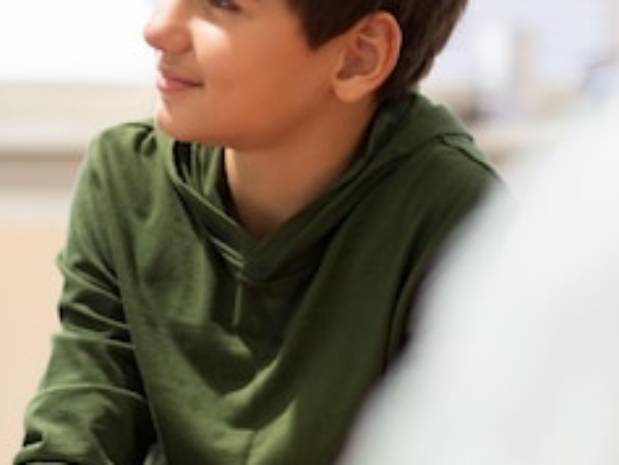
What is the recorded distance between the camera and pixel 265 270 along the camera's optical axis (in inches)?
63.1

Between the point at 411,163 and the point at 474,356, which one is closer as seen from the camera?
the point at 474,356

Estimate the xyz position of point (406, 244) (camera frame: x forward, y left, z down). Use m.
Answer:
(1.58, -0.08, 0.01)

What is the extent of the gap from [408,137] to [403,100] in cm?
6

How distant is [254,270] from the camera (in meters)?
1.61

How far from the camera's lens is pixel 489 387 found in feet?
1.66

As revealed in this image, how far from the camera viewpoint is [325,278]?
5.22ft

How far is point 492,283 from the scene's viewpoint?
519 millimetres

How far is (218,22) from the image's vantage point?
1673 mm

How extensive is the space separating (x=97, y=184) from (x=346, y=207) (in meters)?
0.25

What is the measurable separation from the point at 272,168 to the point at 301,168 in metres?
0.02

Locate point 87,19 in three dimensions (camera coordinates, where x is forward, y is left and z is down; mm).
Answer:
(3226, 363, -348)

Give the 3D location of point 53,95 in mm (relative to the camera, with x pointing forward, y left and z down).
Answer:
(3193, 414, -222)

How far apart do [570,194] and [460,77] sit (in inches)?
113

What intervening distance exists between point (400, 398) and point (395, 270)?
1019 millimetres

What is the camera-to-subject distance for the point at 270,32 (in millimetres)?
1659

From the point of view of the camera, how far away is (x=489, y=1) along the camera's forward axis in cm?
352

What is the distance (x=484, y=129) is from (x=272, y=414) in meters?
1.73

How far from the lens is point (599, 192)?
0.51 m
